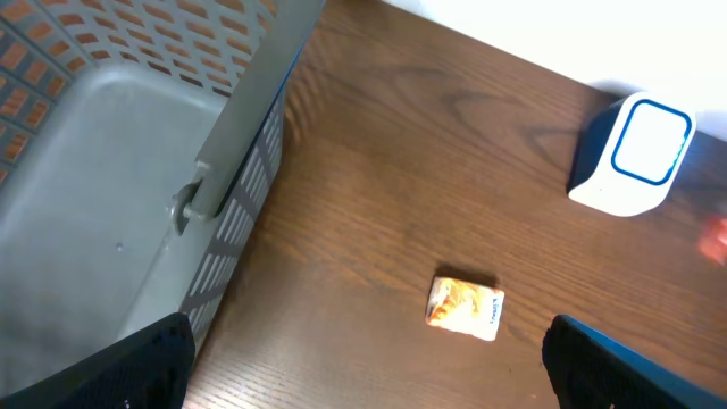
Determine the axial distance between the fingertips and the basket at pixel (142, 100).
Options: 0.345 metres | 0.751 metres
0.345 metres
For alignment with the basket, what lateral step should the arm take?
Options: 0.249 metres left | 0.249 metres right
0.249 metres left
